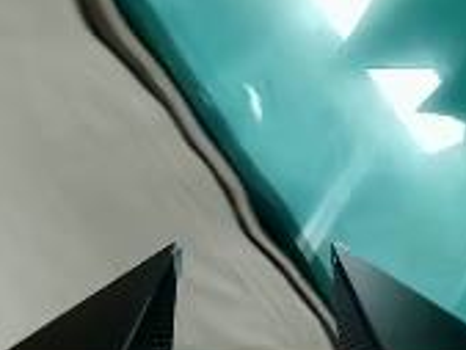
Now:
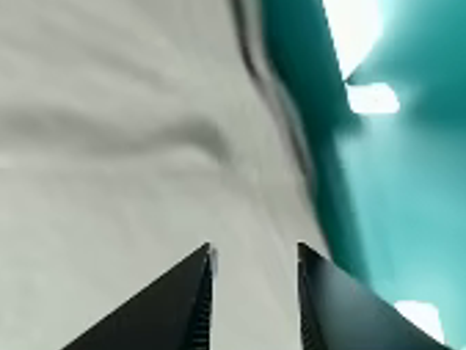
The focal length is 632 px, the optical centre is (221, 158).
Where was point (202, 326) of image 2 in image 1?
on the gripper
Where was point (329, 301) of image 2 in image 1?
on the gripper
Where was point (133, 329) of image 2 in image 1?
on the gripper
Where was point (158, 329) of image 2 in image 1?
on the gripper
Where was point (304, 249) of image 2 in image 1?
on the gripper
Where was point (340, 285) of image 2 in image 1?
on the gripper
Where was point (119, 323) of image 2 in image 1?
on the gripper
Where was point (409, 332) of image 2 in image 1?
on the gripper
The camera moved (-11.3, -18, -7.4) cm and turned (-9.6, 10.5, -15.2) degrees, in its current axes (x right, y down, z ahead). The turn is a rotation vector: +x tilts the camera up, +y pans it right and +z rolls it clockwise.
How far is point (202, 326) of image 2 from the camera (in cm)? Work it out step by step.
In image 1: it moves with the camera, so can't triangulate
Depth ≈ 18.0 cm
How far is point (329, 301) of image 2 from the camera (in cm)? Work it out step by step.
In image 1: it moves with the camera, so can't triangulate
Depth ≈ 15.1 cm
